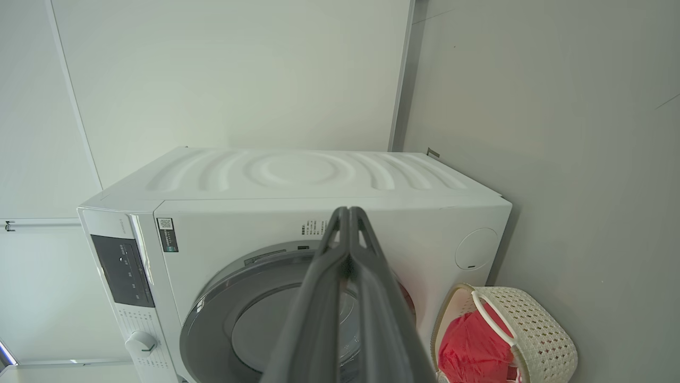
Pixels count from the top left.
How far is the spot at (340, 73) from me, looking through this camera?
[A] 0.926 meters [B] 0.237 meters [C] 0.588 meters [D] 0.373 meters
[A] 0.926 meters
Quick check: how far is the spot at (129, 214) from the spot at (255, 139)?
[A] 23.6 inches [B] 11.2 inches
[A] 23.6 inches
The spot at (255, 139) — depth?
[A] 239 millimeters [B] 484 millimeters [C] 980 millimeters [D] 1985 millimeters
[C] 980 millimeters
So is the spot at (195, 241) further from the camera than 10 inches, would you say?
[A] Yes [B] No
[A] Yes
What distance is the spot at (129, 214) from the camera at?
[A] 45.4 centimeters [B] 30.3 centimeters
[A] 45.4 centimeters
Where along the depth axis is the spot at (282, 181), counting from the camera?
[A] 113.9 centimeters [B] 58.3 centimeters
[B] 58.3 centimeters
